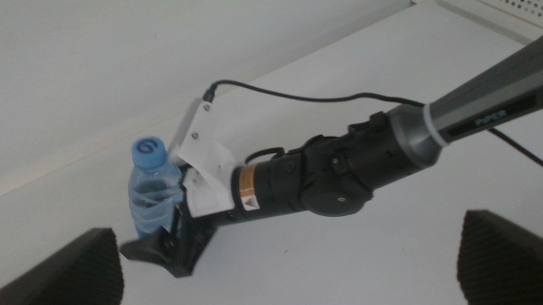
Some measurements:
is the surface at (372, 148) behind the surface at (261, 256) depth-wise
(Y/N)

N

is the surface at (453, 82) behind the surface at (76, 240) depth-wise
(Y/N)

Y

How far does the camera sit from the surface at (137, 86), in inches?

approx. 26.5in

